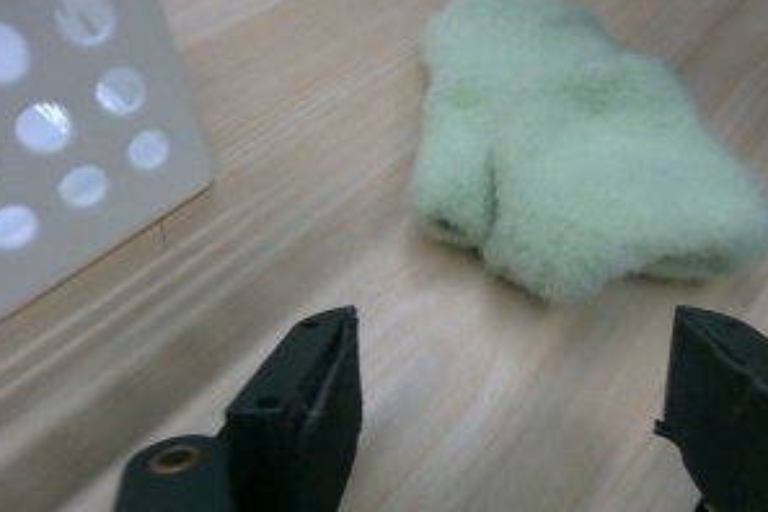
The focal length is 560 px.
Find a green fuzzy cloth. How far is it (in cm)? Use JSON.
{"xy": [577, 179], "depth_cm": 13.4}
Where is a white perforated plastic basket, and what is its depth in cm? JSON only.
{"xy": [65, 156], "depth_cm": 10.7}
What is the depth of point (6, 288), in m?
0.114
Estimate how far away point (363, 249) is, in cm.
14.0
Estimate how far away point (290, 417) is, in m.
0.066
